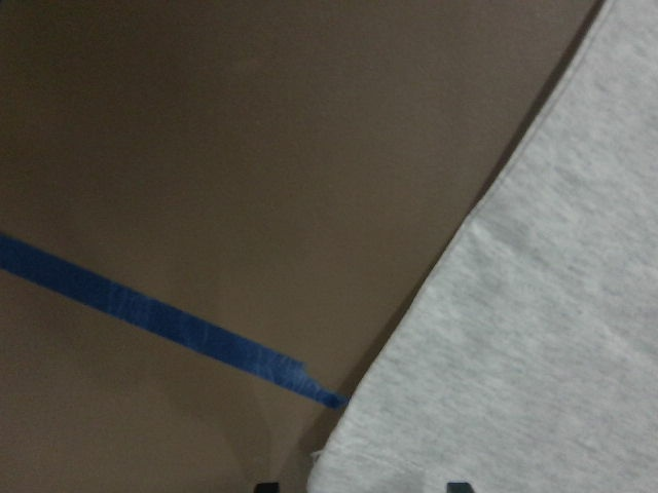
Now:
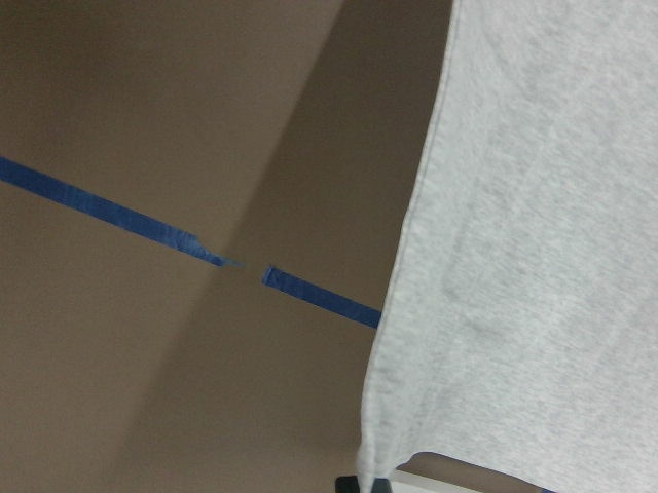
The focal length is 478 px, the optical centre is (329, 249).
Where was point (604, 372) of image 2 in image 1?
out of view
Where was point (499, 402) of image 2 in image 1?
out of view
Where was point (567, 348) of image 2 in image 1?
out of view
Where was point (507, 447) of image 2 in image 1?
out of view
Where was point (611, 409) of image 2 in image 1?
out of view
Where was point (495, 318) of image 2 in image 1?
out of view
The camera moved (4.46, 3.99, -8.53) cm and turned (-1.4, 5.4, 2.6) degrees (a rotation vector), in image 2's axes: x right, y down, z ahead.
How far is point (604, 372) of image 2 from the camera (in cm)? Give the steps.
Same point in image 1: out of view, so can't triangulate
Depth ≈ 26.6 cm
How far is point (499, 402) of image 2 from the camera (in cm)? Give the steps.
Same point in image 1: out of view, so can't triangulate
Depth ≈ 25.7 cm
